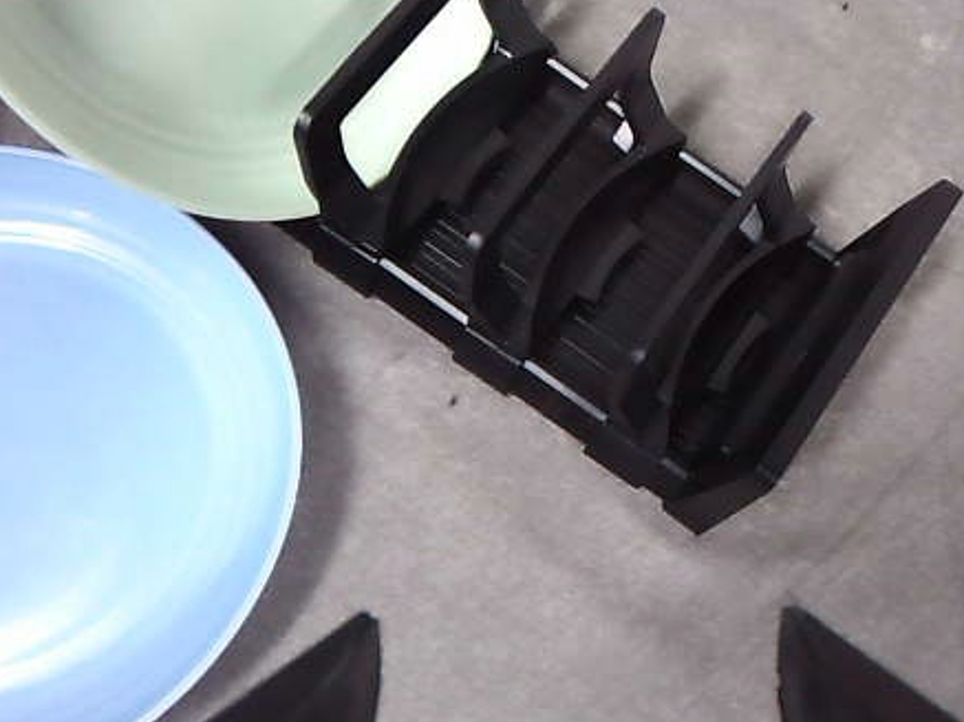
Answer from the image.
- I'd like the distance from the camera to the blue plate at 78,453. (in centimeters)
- Approx. 31.3 centimeters.
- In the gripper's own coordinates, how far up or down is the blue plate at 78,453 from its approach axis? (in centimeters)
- Down: 5.5 centimeters.
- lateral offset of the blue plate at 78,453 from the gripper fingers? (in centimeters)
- Left: 15.7 centimeters.
